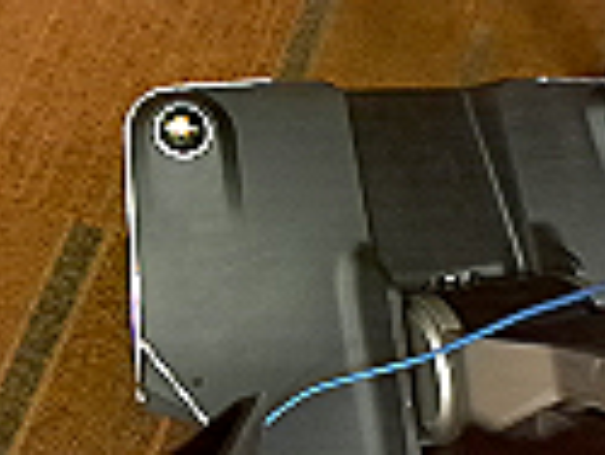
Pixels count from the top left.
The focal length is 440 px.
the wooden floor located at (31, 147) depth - 69 centimeters
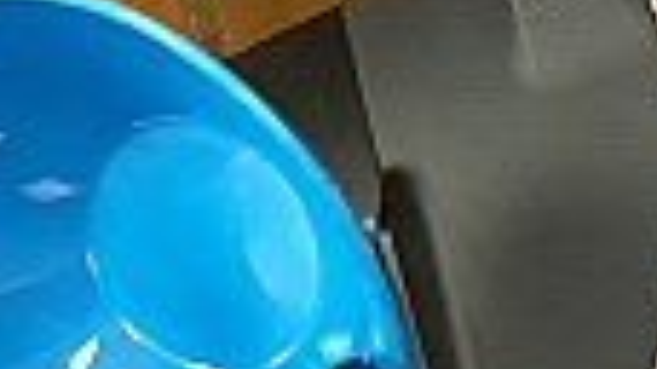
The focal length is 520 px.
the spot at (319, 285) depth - 16 centimeters
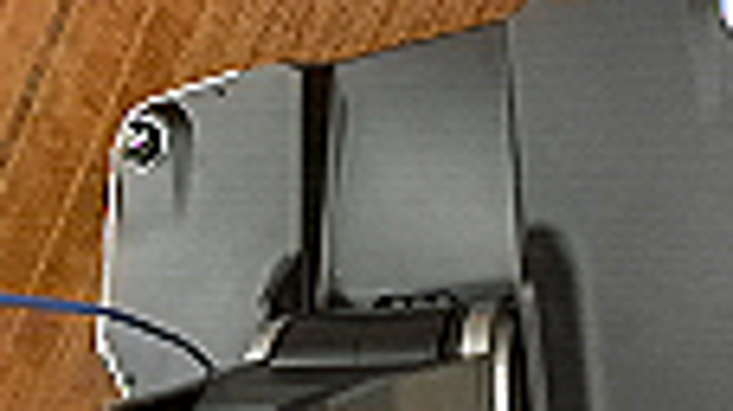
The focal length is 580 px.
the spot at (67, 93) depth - 105 centimeters
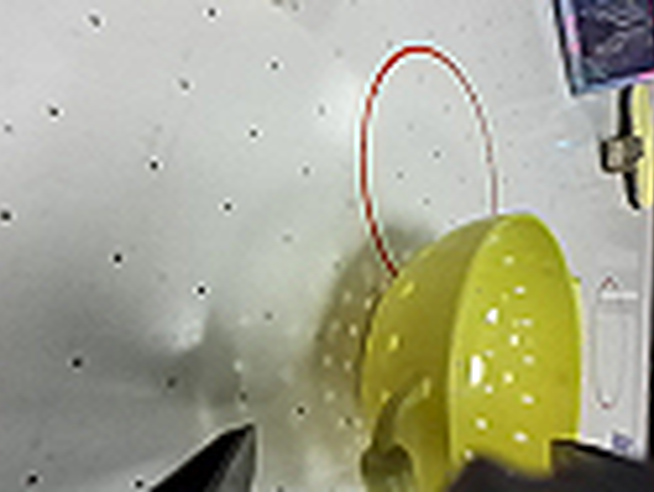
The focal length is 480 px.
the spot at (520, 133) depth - 31 centimeters
